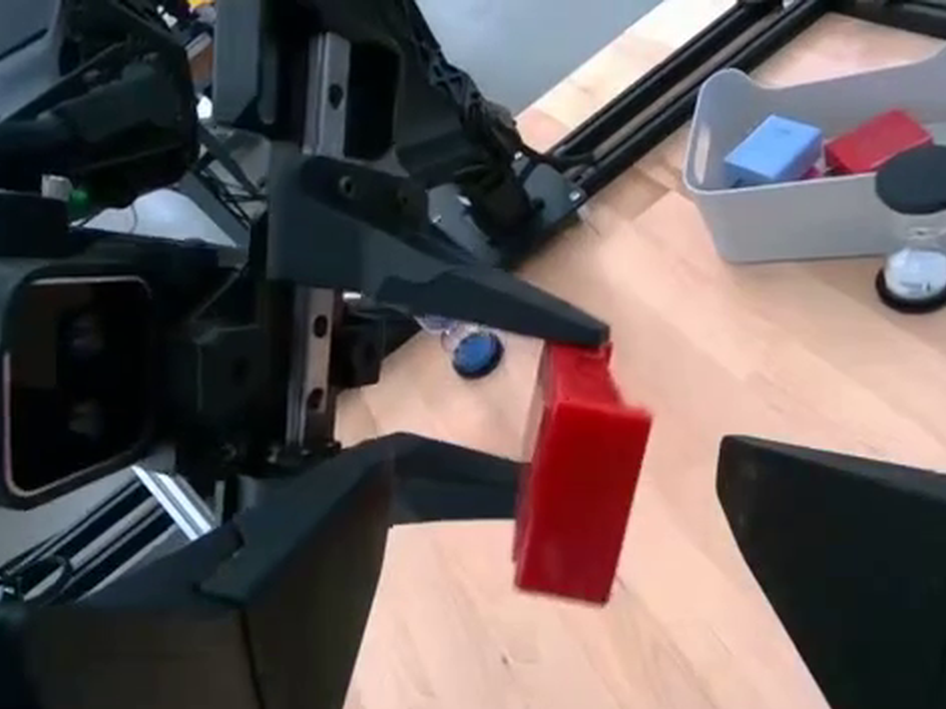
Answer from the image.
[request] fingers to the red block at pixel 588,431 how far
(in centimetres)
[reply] 0.9
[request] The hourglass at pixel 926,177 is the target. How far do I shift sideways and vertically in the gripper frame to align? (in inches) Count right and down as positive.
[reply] (8.7, -1.0)
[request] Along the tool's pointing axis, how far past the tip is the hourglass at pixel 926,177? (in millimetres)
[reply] 270
